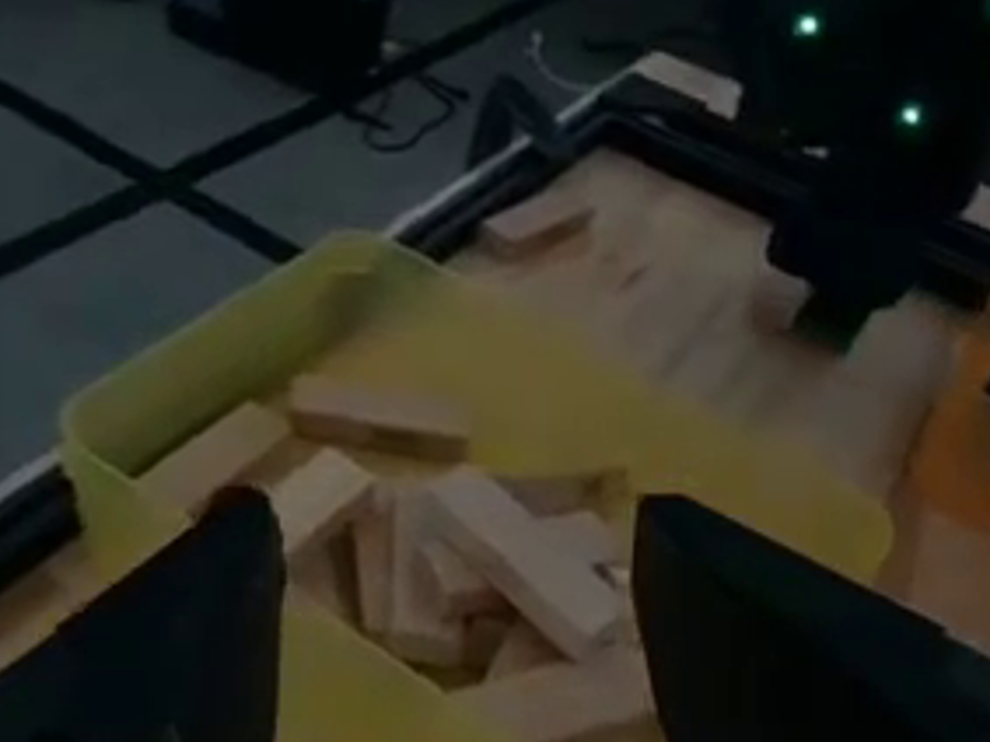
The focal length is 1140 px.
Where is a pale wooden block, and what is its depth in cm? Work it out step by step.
Position in the image: (407, 421)
Endpoints: (287, 402), (470, 434)
Span in pixels = √((470 - 287)² + (434 - 402)²) = 186 px
True span ≈ 7.9 cm
Depth = focal length × true span / span in pixels = 1140 × 7.9 / 186 = 48.4 cm
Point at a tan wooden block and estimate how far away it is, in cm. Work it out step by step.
Position in the image: (522, 554)
Endpoints: (443, 477), (610, 636)
Span in pixels = √((610 - 443)² + (636 - 477)²) = 231 px
True span ≈ 7.9 cm
Depth = focal length × true span / span in pixels = 1140 × 7.9 / 231 = 39.0 cm
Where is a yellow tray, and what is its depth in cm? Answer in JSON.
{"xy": [358, 313], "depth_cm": 51.9}
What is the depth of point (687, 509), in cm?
10.2
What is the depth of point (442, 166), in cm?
244.2
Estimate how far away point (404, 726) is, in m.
0.34
